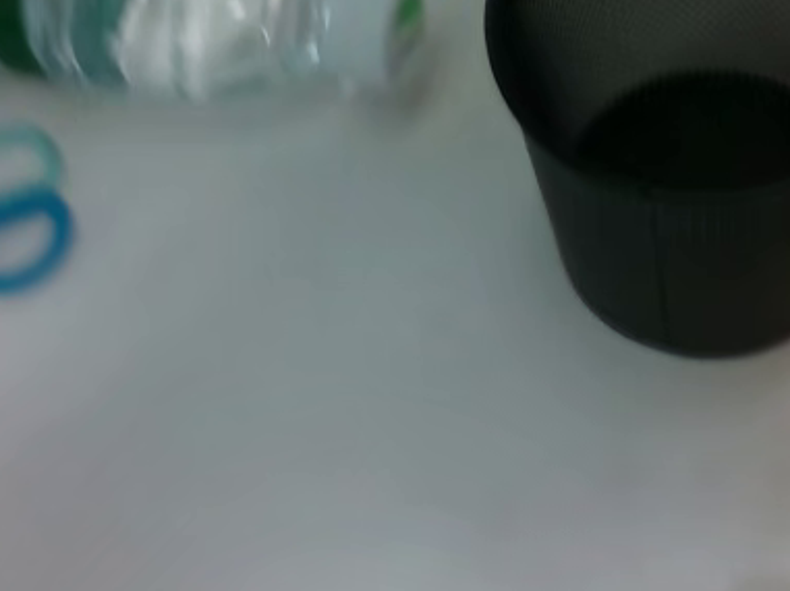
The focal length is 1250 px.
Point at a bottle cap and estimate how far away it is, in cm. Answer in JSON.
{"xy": [372, 40], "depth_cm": 32.0}
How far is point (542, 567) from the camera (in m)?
0.297
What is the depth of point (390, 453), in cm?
31.5
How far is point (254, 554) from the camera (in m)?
0.310
